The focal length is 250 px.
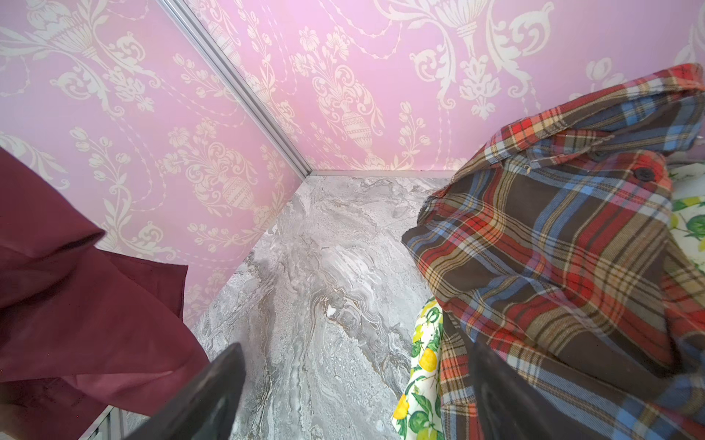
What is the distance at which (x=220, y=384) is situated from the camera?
80 millimetres

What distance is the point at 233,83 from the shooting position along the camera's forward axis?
26.77 inches

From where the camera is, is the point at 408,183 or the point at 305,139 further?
the point at 305,139

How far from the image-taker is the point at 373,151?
0.620m

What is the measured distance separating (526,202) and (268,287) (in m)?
0.517

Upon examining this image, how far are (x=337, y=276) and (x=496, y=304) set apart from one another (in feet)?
1.003

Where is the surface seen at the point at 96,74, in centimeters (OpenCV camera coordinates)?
(-53.6, -27.2, 51.2)

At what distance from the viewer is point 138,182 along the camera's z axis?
0.577 metres

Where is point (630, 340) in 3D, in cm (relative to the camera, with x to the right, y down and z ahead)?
(19.2, 8.3, 17.2)

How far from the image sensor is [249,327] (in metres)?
0.520

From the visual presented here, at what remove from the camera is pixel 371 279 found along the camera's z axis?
1.442ft

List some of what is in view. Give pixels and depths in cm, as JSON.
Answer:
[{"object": "plaid shirt", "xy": [553, 248], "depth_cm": 21.7}, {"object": "lemon-print cloth", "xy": [423, 366], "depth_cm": 27.0}]

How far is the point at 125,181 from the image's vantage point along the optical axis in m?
0.562

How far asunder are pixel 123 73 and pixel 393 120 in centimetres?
59.6

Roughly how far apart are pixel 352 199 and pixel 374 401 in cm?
39.6

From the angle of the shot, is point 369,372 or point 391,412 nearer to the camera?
point 391,412

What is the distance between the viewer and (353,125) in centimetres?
58.6
